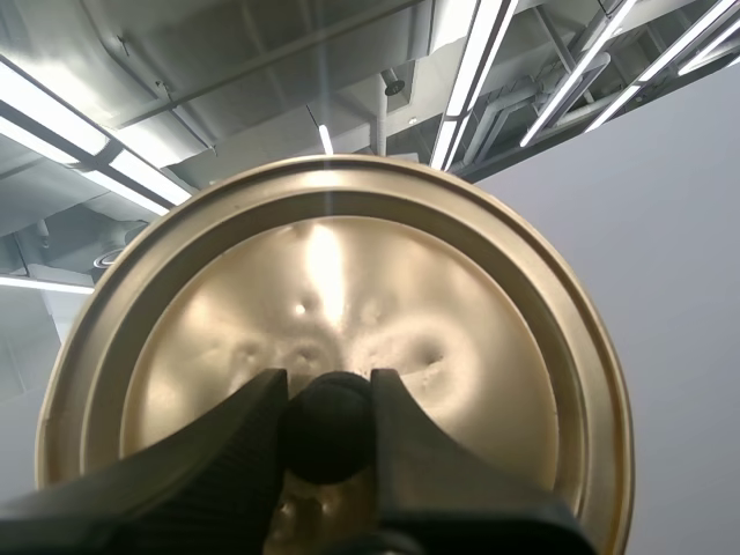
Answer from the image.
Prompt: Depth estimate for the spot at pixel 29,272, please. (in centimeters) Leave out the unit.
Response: 267.7

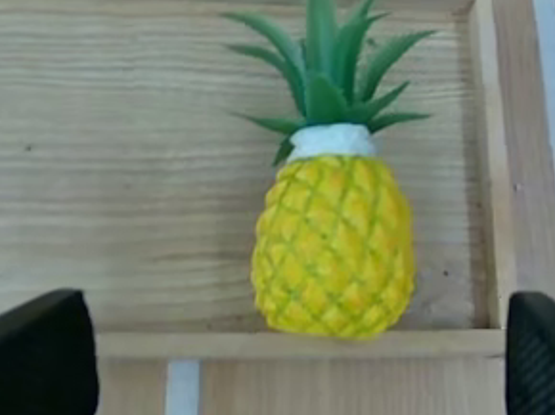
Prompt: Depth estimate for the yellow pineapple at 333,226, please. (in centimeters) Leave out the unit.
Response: 24.6

